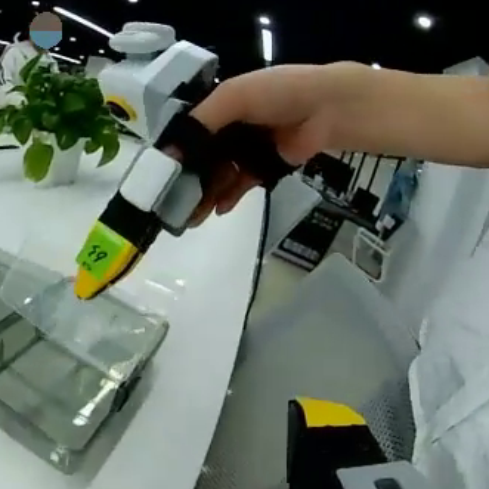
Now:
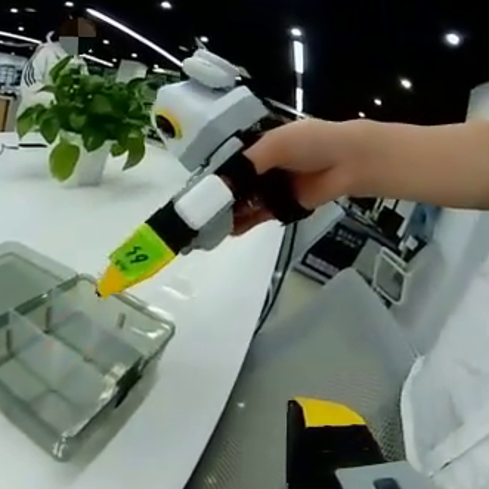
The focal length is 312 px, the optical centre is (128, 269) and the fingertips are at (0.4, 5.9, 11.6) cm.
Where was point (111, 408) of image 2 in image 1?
[112, 414]
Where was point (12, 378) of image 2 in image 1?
[7, 392]
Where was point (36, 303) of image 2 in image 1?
[24, 311]
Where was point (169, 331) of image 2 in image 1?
[162, 328]
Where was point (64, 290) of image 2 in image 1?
[51, 294]
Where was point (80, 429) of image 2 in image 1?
[86, 442]
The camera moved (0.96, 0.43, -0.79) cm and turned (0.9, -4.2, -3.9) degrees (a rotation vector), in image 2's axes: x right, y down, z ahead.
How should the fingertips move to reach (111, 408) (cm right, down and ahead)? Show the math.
Match in image 1: (112, 414)
Lens distortion: noticeable, but triangulation still works here
Without the rotation = (112, 414) rotated by (-0.9, 4.2, 3.9) degrees = (125, 419)
Shift in x = 125 − 111 = 14 px
Pixels from centre = 125 − 128 = -3 px
Depth = (focal length × move right − pixels from centre × move ahead) / shift = (312 × 0.96 − (-3) × (-0.79)) / 14 = (299.52 − 2.37) / 14 = 297.15 / 14 = 21.2 cm
Right of the camera ≈ -1.2 cm
Down from the camera ≈ 10.2 cm
From the fingertips = (right, down, depth) − fingertips = (-1.2, 10.2, 21.2) − (0.4, 5.9, 11.6) = (-1.6, 4.3, 9.6) cm
Is that point where the fingertips would close? no
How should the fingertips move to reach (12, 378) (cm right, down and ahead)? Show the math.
Match in image 1: (7, 392)
Lens distortion: too large to triangulate
Estimated depth ≈ 24.4 cm
Right of the camera ≈ -10.0 cm
Down from the camera ≈ 9.5 cm
From the fingertips = (right, down, depth) − fingertips = (-10.0, 9.5, 24.4) − (0.4, 5.9, 11.6) = (-10.4, 3.6, 12.8) cm
Is that point where the fingertips would close? no
